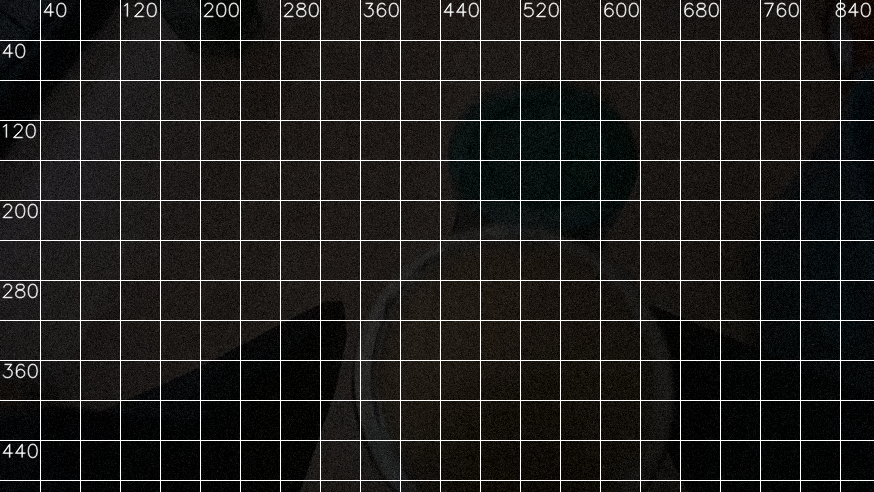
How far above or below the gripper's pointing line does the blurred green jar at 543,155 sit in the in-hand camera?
That's 4.1 cm up, gripper frame.
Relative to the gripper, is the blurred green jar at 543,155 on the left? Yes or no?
No.
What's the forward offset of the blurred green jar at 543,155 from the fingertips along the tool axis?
0.8 cm more.
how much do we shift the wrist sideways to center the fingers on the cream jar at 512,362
0.4 cm to the right to line up with the cream jar at 512,362.
